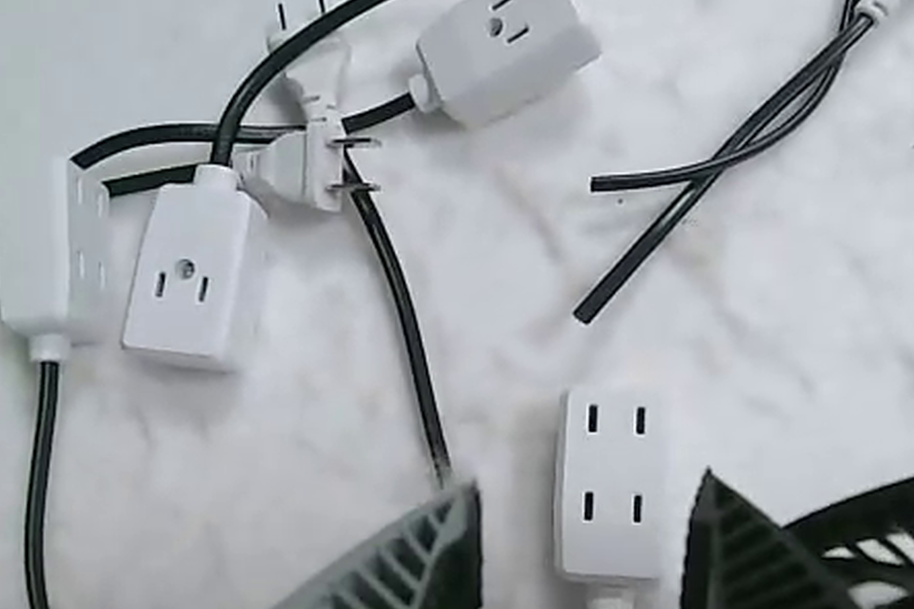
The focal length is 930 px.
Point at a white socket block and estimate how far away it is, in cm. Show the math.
Pixel: (196, 291)
Edge pixels: (183, 364), (222, 168)
Apparent span = sqrt((222 - 183)^2 + (364 - 168)^2) = 200 px
True span: about 5.6 cm
Depth = focal length * true span / apparent span = 930 * 5.6 / 200 = 26.0 cm
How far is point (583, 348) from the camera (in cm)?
25.9
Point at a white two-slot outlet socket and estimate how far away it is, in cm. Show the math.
Pixel: (612, 428)
Edge pixels: (604, 583), (616, 390)
Apparent span = sqrt((616 - 604)^2 + (583 - 390)^2) = 193 px
True span: about 4.8 cm
Depth = focal length * true span / apparent span = 930 * 4.8 / 193 = 23.1 cm
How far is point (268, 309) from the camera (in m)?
0.27
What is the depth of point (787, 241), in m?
0.26
